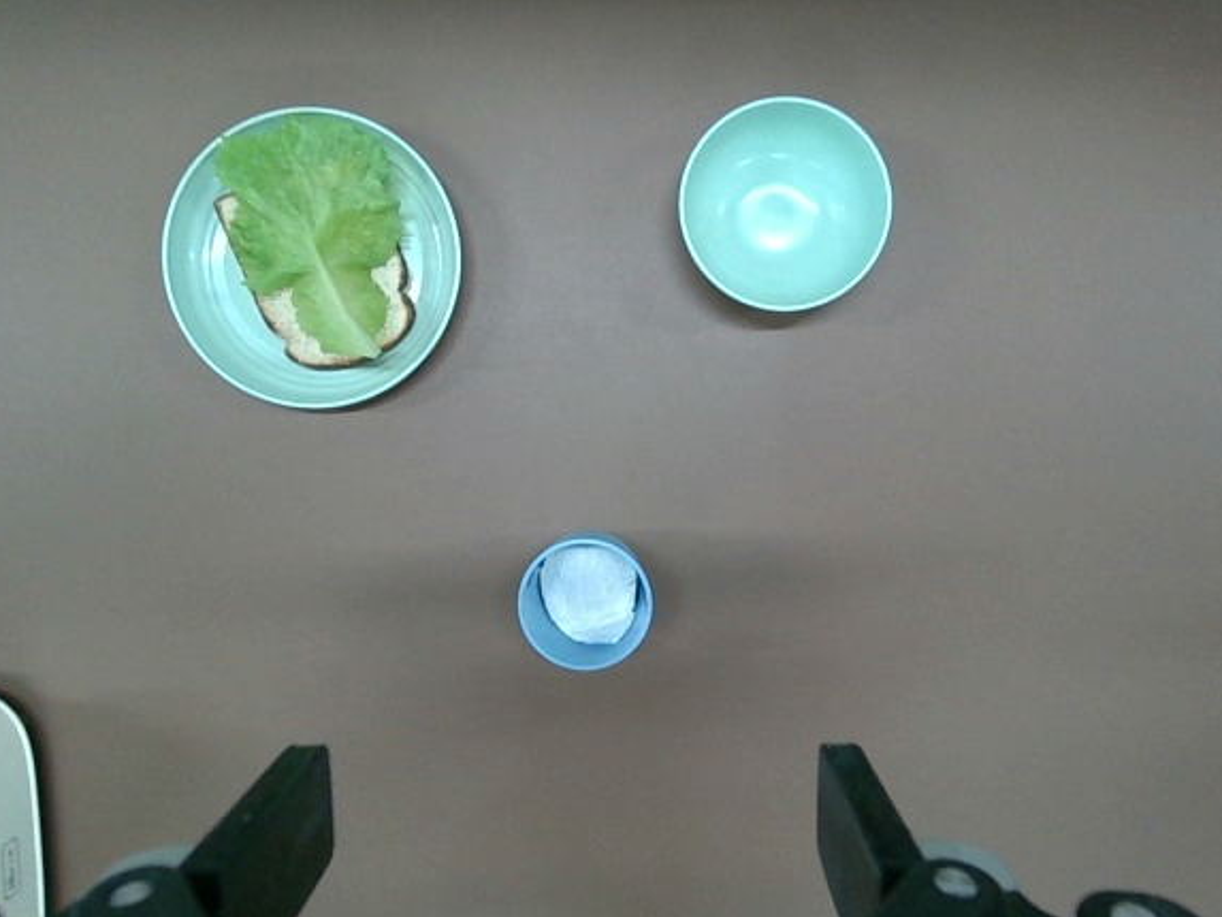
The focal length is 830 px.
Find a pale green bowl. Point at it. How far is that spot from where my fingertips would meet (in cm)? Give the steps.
Where the fingertips would meet: pixel (577, 762), depth: about 16.4 cm
Pale green bowl: pixel (785, 190), depth: about 56.3 cm
Ahead = object depth - fingertip depth = 56.3 - 16.4 = 39.9 cm
Right of the fingertips: about 11.7 cm
Down from the fingertips: about -24.0 cm
Distance = sqrt(ahead^2 + right^2 + down^2) = sqrt(39.9^2 + 11.7^2 + (-24.0)^2) = 48.0 cm
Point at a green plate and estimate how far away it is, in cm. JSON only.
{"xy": [218, 314], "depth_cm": 56.6}
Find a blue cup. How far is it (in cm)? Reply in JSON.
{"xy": [576, 655], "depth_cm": 53.9}
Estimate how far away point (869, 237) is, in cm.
53.8
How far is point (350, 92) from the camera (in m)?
0.567
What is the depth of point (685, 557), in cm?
59.0
